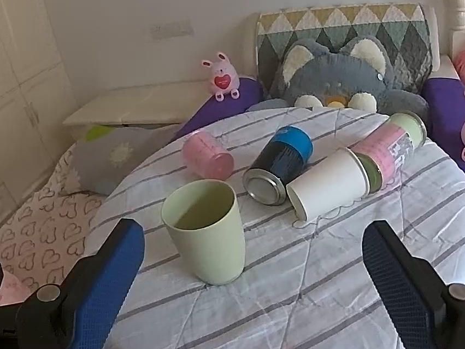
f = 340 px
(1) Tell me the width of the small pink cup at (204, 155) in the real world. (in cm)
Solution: 6.0
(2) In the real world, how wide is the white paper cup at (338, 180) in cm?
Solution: 6.0
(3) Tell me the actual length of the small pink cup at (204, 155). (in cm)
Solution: 9.1
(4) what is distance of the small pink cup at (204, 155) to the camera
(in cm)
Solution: 51.1
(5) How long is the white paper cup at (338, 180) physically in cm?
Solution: 9.8
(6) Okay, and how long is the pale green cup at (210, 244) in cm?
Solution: 11.7
